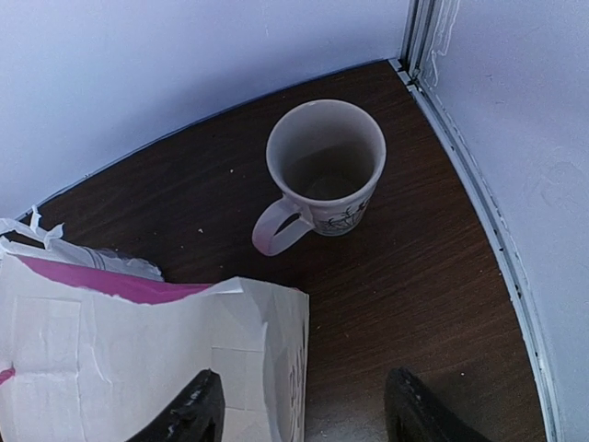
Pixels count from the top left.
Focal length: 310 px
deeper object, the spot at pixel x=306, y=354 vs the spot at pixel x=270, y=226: The spot at pixel x=306, y=354.
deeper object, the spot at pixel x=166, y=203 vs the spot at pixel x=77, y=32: The spot at pixel x=166, y=203.
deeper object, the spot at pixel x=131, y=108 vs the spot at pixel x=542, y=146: The spot at pixel x=131, y=108.
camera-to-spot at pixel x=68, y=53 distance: 249mm.
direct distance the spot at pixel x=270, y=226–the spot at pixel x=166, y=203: 222mm.
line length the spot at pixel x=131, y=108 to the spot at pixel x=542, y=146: 501mm.
